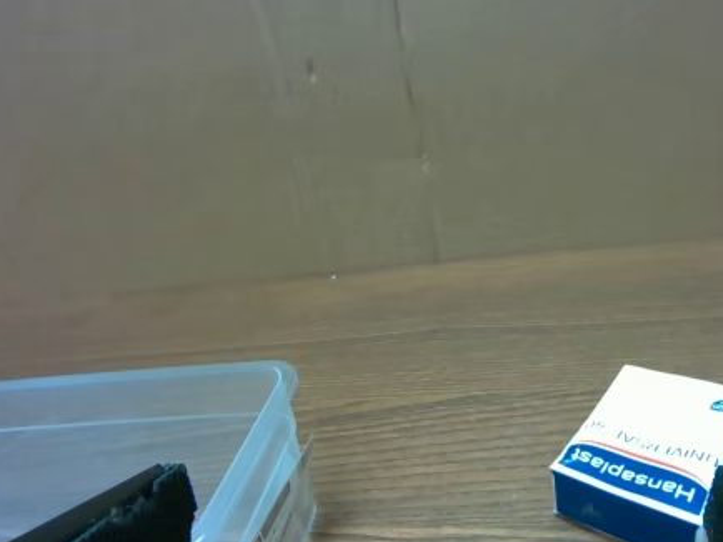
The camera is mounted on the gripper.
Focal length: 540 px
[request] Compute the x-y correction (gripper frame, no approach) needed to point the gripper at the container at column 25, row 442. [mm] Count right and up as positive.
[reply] (-265, -154)
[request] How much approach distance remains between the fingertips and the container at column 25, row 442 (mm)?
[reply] 196
